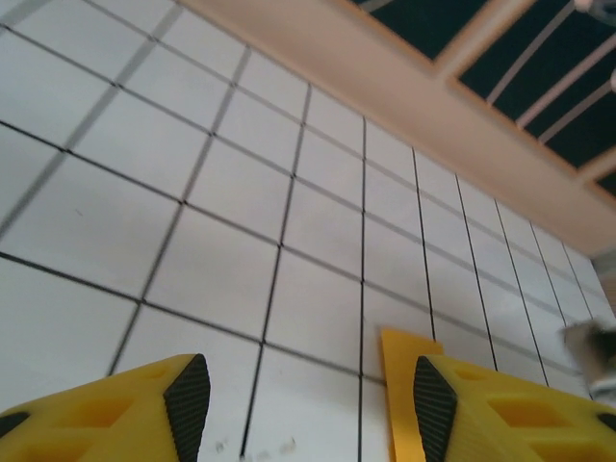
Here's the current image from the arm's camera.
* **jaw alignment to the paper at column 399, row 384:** right: 8.6 centimeters, down: 21.6 centimeters
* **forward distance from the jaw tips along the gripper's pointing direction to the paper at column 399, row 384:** 19.0 centimeters
